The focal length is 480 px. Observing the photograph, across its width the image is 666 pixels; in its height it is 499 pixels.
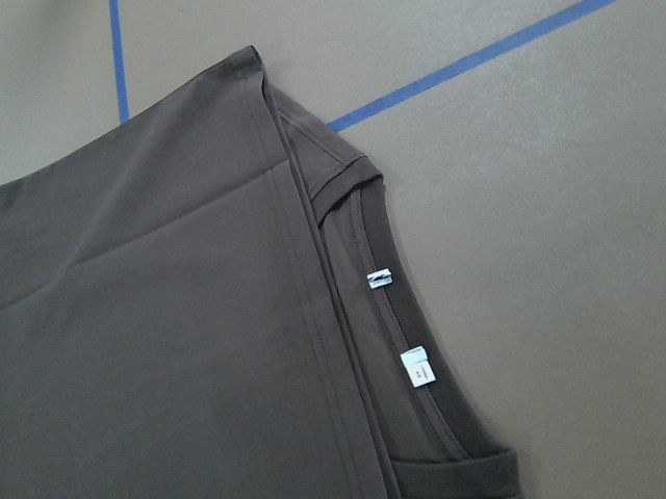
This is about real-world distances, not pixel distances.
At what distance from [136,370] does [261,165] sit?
16.5cm

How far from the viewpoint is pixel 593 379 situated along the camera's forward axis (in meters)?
0.23

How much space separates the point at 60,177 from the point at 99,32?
155 millimetres

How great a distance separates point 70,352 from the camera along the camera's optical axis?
0.36 meters

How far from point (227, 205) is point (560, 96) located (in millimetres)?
222

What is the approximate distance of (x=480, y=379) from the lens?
246 millimetres

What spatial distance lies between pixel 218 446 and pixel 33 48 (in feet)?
1.53

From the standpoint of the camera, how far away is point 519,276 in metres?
0.25

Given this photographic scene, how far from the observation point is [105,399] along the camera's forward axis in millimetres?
331

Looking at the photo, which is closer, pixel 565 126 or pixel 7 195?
pixel 565 126

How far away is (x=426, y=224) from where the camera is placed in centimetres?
28.2

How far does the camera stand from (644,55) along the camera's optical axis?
0.861 ft

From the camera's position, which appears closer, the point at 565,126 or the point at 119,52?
the point at 565,126

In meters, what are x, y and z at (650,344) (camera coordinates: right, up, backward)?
(0.147, -0.045, -0.222)

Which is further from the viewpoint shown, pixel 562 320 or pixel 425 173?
pixel 425 173

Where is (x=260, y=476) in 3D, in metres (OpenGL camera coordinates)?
(-0.042, -0.130, -0.273)

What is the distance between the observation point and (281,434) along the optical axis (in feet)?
0.90

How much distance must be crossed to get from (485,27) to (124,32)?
0.33m

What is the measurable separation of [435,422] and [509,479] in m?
0.04

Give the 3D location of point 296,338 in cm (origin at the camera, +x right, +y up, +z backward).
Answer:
(-2.3, -5.4, -29.0)

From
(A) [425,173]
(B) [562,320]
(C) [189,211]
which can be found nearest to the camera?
(B) [562,320]

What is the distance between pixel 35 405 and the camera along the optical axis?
35.3cm

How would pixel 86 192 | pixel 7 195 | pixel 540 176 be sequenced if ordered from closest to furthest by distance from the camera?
pixel 540 176, pixel 86 192, pixel 7 195
